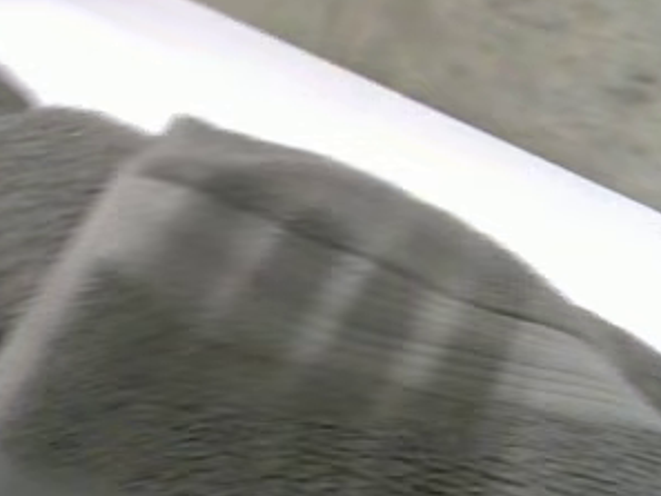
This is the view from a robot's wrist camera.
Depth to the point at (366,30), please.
~66.9 centimeters
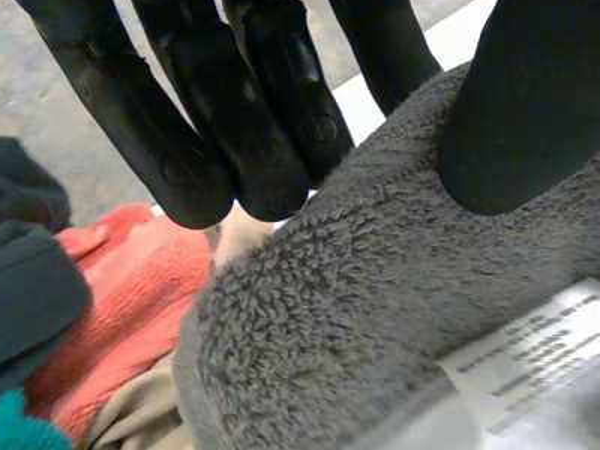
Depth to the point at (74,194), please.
~61.4 centimeters
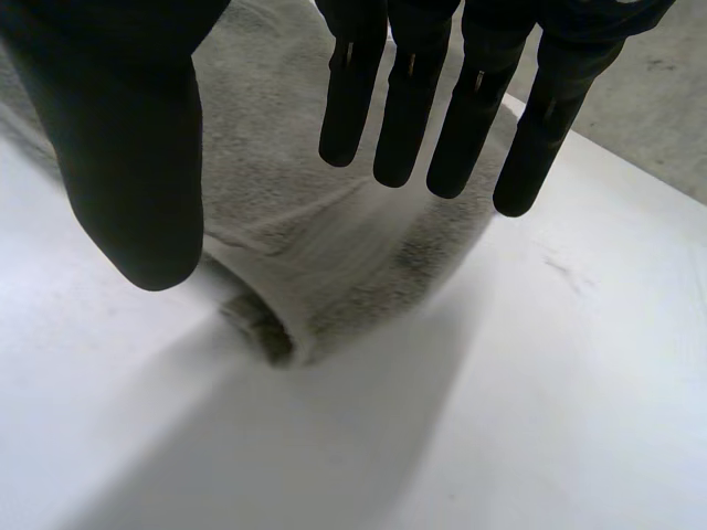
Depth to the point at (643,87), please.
~51.6 centimeters
